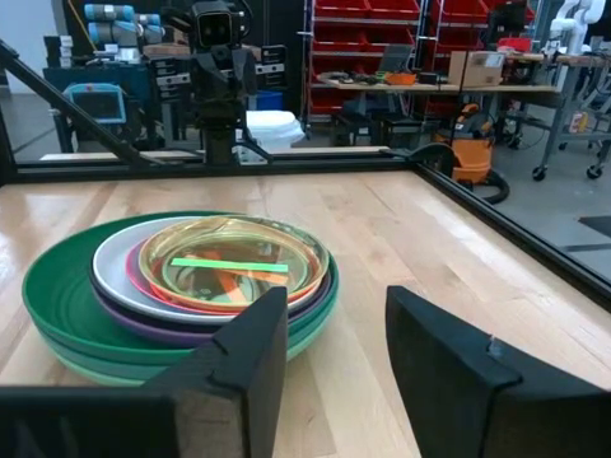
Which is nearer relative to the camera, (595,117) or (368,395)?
(368,395)

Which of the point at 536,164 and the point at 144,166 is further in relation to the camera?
the point at 536,164

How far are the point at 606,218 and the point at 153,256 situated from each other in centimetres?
279.1

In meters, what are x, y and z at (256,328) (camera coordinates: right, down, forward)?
(-0.009, 0.019, 0.078)

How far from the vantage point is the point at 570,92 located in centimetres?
318.3

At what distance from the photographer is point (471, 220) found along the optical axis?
1.613 feet

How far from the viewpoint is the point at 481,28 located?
3385 millimetres

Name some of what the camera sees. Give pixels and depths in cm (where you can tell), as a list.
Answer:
- white plate (113, 270)
- purple plate (140, 317): 24.1 cm

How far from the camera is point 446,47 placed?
342.8cm

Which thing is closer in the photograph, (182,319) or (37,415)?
(37,415)

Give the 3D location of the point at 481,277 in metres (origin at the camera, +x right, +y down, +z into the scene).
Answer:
(0.164, 0.046, 0.388)

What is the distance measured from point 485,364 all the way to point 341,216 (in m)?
0.422

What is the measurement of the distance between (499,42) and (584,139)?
102.5cm

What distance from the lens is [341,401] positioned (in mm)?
258

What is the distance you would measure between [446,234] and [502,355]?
40.6 centimetres

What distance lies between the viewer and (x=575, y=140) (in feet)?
11.913

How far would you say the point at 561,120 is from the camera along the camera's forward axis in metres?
3.237

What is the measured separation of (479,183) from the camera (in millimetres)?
2854
